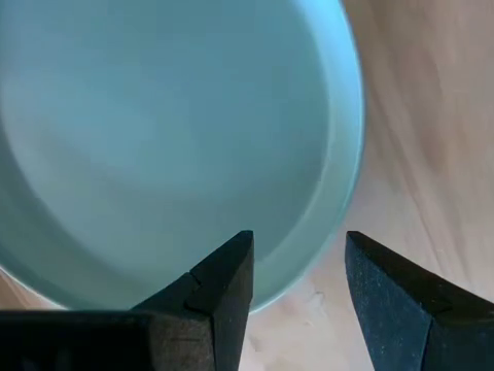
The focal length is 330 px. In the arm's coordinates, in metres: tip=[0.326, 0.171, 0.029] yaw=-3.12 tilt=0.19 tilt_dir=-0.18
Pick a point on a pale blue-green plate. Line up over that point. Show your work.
Pale blue-green plate: pixel (153, 122)
Where the gripper would land: (312, 211)
Gap right in the image ≈ -0.069 m
Gap up in the image ≈ 0.036 m
Image right, in the arm's axes = (cos(yaw), sin(yaw)) = (cos(-3.12), sin(-3.12)) = (-1.000, -0.022)
Image up, in the arm's axes = (-sin(yaw), cos(yaw)) = (0.022, -1.000)
Move = gap right × image right + gap up × image up = -0.069 × (-1.000, -0.022) + 0.036 × (0.022, -1.000) = (0.070, -0.034) m
Goal = tip + move = (0.326, 0.171) + (0.070, -0.034) = (0.396, 0.137) m
Distance to move = √(0.070² + (-0.034)²) = 0.078 m
Lined up already (within 0.02 m)? 0.078 ≥ 0.02, so no
